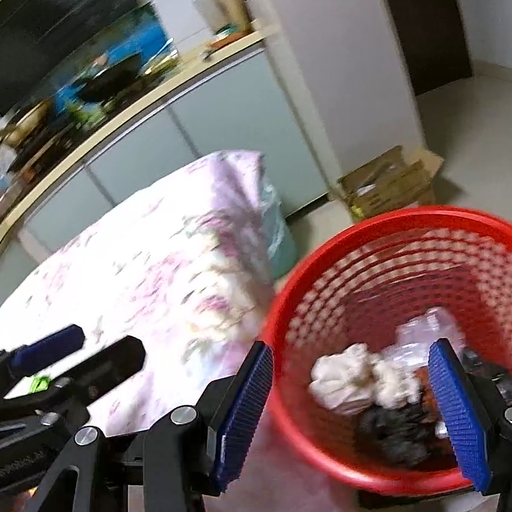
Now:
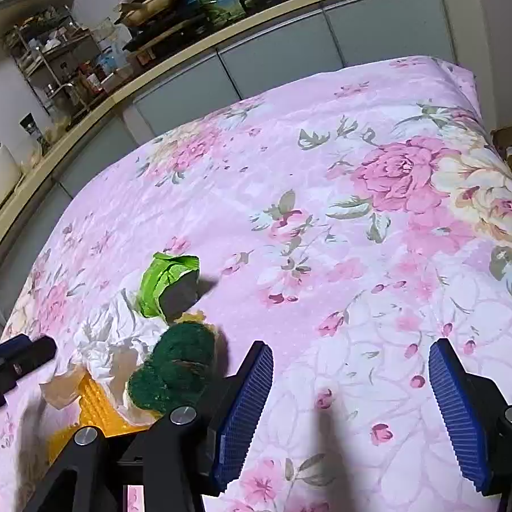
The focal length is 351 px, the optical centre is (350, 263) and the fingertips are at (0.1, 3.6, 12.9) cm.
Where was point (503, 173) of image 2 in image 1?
[219, 270]
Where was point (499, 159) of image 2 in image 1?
[225, 255]
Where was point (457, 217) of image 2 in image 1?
[175, 321]
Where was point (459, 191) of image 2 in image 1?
[181, 298]
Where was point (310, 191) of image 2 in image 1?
[110, 314]
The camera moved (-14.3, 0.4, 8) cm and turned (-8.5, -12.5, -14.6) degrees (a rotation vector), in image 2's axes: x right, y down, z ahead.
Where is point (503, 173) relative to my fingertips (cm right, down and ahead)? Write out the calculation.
In image 1: (219, 270)
Lens distortion: too large to triangulate
Depth: about 21.4 cm
Right of the camera: about 10.2 cm
Down from the camera: about -6.0 cm
From the fingertips = (right, down, depth) - fingertips = (10.2, -6.0, 21.4) - (0.1, 3.6, 12.9) = (10.1, -9.6, 8.5) cm
Between the fingers? no
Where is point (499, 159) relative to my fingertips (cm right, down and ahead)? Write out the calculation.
In image 1: (225, 255)
Lens distortion: too large to triangulate
Depth: about 23.0 cm
Right of the camera: about 10.8 cm
Down from the camera: about -7.6 cm
From the fingertips = (right, down, depth) - fingertips = (10.8, -7.6, 23.0) - (0.1, 3.6, 12.9) = (10.7, -11.2, 10.1) cm
Between the fingers? no
